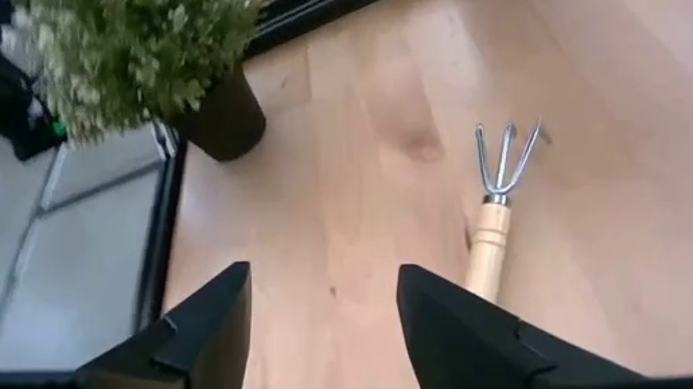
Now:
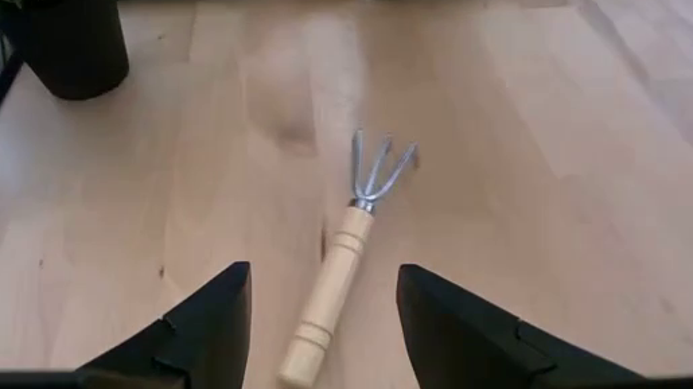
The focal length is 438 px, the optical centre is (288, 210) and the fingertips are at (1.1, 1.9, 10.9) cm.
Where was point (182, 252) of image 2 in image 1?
[345, 271]
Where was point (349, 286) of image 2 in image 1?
[498, 278]
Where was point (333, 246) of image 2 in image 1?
[475, 244]
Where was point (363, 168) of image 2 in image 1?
[491, 162]
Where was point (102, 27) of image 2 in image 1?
[241, 103]
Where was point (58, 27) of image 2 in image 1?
[210, 113]
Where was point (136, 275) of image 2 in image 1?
[314, 296]
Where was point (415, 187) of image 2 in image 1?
[551, 164]
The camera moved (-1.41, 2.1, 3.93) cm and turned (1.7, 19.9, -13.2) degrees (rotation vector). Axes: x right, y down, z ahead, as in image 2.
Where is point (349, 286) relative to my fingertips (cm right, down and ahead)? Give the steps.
Same point in image 1: (498, 278)
Lens distortion: small
With the camera's turn undone = (498, 278) rotated by (-1.7, -19.9, 13.2) degrees = (314, 311)
Disparity in x = 314 − 349 = -35 px
Pixels from centre = 314 − 288 = 26 px
Depth = (focal length × move right − pixels from centre × move ahead) / disparity = (438 × (-1.41) − 26 × 3.93) / (-35) = (-617.58 − 102.18) / (-35) = -719.76 / (-35) = 20.6 cm
Right of the camera = (x − centre x) × depth / focal length = (349 − 288) × 20.6 / 438 = 2.9 cm
Down from the camera = (y − centre y) × depth / focal length = (286 − 210) × 20.6 / 438 = 3.6 cm
Offset = (right, down, depth) − fingertips = (2.9, 3.6, 20.6) − (1.1, 1.9, 10.9) = (1.8, 1.7, 9.7) cm
Between the fingers? no
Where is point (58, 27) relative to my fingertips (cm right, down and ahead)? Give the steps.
Same point in image 1: (210, 113)
Lens distortion: small
With the camera's turn undone = (210, 113) rotated by (-1.7, -19.9, 13.2) degrees = (65, 79)
Disparity in y = 79 − 27 = 52 px
Pixels from centre = 79 − 210 = -131 px
Depth = (focal length × move down − pixels from centre × move ahead) / disparity = (438 × 2.1 − (-131) × 3.93) / 52 = (919.8 − (-514.83)) / 52 = 1434.63 / 52 = 27.6 cm
Right of the camera ≈ -14.6 cm
Down from the camera ≈ -11.7 cm
Offset = (right, down, depth) − fingertips = (-14.6, -11.7, 27.6) − (1.1, 1.9, 10.9) = (-15.7, -13.6, 16.7) cm
Between the fingers? no
